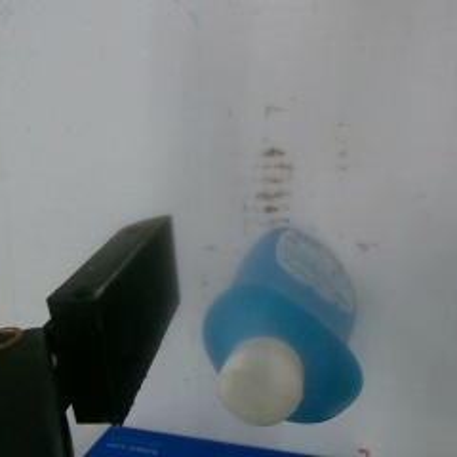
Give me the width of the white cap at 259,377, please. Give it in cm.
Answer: 3.2 cm
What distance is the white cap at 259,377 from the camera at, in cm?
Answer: 15.1 cm
